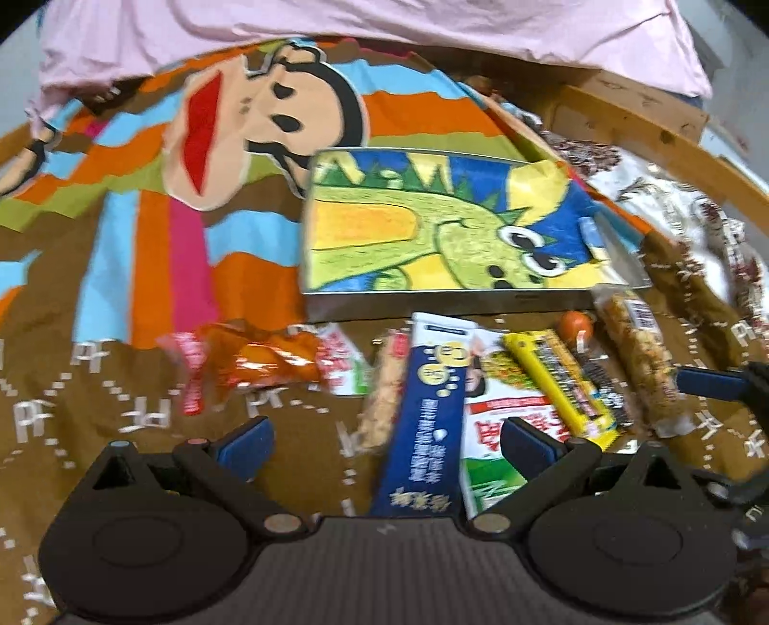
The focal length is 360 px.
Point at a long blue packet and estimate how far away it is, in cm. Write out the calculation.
Location: (422, 418)
Endpoints: (398, 414), (461, 427)
Size in the image = sqrt((461 - 398)^2 + (427 - 414)^2) = 64 px
Actual size ≈ 3.6 cm
Depth = focal length * actual size / size in the image = 360 * 3.6 / 64 = 20.2 cm
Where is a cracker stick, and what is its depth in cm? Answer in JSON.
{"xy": [384, 390], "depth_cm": 21.9}
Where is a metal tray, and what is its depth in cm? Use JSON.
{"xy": [447, 301], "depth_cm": 28.4}
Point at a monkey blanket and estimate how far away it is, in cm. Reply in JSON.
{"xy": [268, 120], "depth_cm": 39.1}
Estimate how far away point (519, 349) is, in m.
0.24
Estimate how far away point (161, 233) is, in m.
0.29
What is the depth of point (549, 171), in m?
0.44
